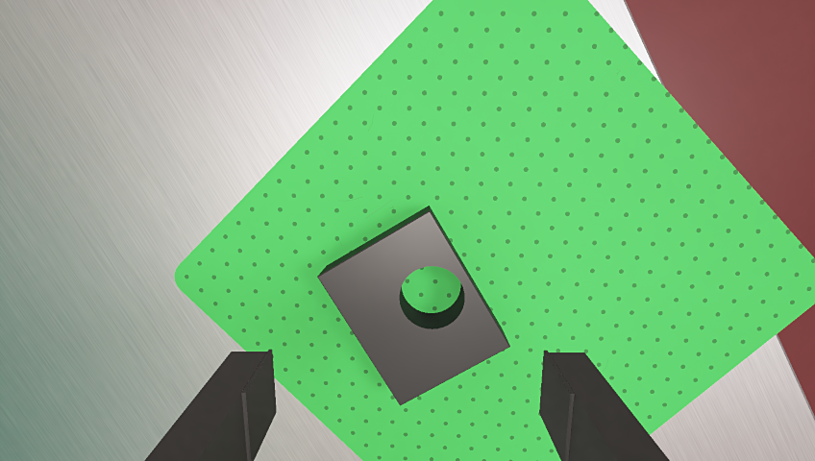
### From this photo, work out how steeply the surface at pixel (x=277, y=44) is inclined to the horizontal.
roughly 0 degrees

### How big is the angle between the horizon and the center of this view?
roughly 80 degrees

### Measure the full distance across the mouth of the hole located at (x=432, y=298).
roughly 1.3 in

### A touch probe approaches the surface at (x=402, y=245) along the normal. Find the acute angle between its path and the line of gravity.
roughly 0 degrees

